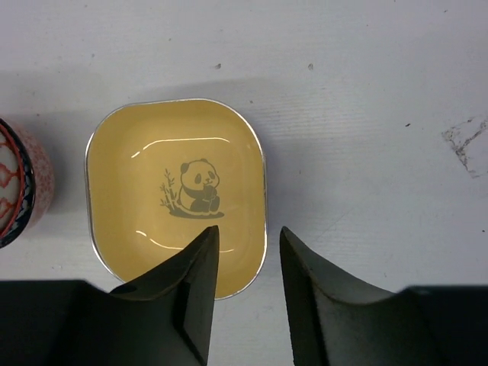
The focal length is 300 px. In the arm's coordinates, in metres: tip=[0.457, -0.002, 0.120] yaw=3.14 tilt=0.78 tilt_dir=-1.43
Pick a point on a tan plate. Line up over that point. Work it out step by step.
Tan plate: pixel (175, 168)
Where the gripper would land: (260, 205)
Error right in the image ≈ -0.074 m
Error up in the image ≈ 0.023 m
Image right, in the arm's axes = (cos(yaw), sin(yaw)) = (cos(3.14), sin(3.14)) = (-1.000, 0.002)
Image up, in the arm's axes = (-sin(yaw), cos(yaw)) = (-0.002, -1.000)
Move = error right · image right + error up · image up = -0.074 · (-1.000, 0.002) + 0.023 · (-0.002, -1.000) = (0.074, -0.023) m
New position = tip + move = (0.457, -0.002) + (0.074, -0.023) = (0.531, -0.025) m
Length of the move = √(0.074² + (-0.023)²) = 0.077 m
Lined up already (within 0.02 m)? 0.077 ≥ 0.02, so no
